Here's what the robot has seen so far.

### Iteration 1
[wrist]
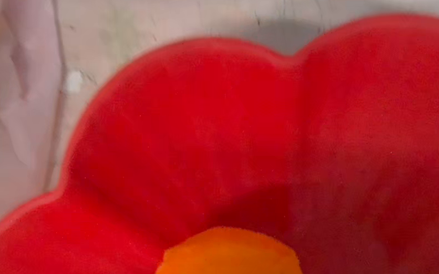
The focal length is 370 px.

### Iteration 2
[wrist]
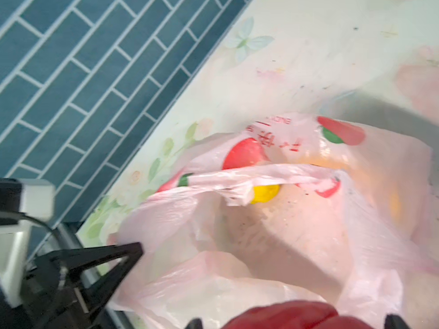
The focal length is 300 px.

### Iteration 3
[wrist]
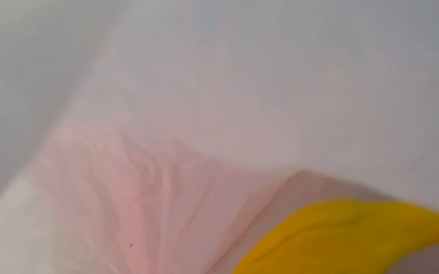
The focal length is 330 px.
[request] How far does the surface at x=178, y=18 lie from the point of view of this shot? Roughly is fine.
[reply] 5 in
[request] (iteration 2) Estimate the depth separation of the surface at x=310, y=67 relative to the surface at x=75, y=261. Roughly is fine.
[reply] 8 in
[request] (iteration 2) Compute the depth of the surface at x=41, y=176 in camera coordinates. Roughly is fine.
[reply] 25 in
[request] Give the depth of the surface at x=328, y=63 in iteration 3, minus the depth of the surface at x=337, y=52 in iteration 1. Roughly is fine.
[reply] -1 in
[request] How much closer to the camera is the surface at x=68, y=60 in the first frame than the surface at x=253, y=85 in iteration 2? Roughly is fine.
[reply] 15 in
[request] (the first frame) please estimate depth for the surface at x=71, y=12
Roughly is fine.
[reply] 8 in
